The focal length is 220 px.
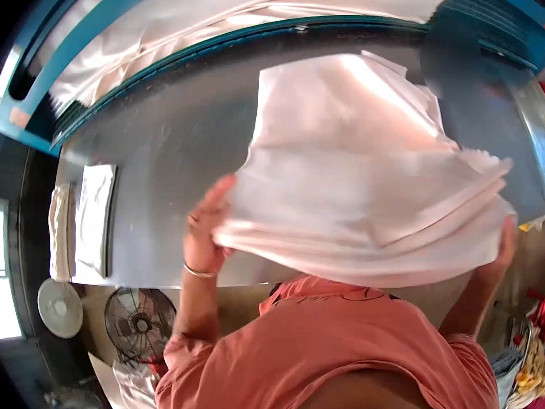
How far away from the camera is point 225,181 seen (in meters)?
0.28

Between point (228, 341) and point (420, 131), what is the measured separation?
568 mm

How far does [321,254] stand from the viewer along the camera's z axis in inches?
10.21

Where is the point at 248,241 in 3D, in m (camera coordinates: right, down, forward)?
(-0.030, 0.044, 0.261)

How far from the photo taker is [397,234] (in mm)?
249

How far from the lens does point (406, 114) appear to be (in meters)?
0.45

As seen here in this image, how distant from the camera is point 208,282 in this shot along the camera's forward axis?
1.006 ft

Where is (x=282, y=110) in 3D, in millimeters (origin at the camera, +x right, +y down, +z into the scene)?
(21, -244, 538)

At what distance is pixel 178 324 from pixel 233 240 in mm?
192

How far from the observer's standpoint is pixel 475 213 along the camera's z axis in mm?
205

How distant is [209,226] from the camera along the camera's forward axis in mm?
270

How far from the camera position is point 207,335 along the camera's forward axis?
307mm

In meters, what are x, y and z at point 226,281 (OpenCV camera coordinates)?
(-0.265, 0.424, 1.176)

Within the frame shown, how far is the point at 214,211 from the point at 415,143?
45.7 centimetres

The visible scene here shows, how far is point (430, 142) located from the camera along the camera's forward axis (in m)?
0.41
